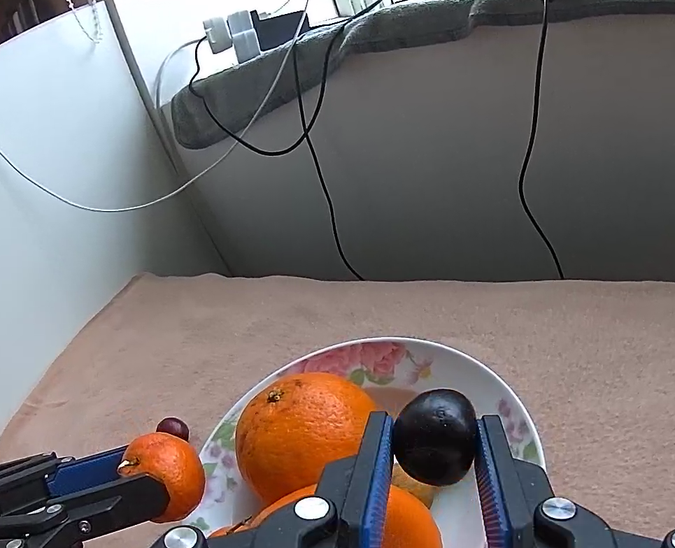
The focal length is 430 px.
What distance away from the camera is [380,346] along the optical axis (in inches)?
9.20

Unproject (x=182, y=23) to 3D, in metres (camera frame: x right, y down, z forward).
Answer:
(-0.267, -0.398, 0.573)

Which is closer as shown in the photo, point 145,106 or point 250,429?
point 250,429

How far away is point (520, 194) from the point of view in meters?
0.353

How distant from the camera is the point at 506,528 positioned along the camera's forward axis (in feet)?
0.212

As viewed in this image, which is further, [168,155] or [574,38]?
[168,155]

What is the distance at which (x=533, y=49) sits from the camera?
29.2 cm

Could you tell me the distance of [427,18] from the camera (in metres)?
0.324

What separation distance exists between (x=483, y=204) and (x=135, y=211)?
1.510ft

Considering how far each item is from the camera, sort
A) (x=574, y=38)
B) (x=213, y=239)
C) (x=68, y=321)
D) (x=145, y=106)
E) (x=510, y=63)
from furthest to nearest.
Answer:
(x=213, y=239) → (x=145, y=106) → (x=68, y=321) → (x=510, y=63) → (x=574, y=38)

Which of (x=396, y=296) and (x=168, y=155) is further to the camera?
(x=168, y=155)

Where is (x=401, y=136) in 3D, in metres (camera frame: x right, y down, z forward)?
(0.058, -0.133, 0.398)

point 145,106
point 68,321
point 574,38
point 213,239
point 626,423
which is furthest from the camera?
point 213,239

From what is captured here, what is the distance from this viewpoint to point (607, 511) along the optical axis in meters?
0.136

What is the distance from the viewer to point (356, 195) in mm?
465

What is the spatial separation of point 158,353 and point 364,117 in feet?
0.983

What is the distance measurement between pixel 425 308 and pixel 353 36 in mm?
258

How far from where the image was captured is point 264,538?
6.7 cm

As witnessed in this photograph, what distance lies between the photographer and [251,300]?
0.385 m

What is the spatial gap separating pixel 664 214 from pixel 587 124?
0.111m

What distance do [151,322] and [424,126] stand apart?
341mm

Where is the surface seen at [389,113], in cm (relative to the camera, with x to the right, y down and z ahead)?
(4.5, -15.4, 39.0)

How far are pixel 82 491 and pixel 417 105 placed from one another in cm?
37.8
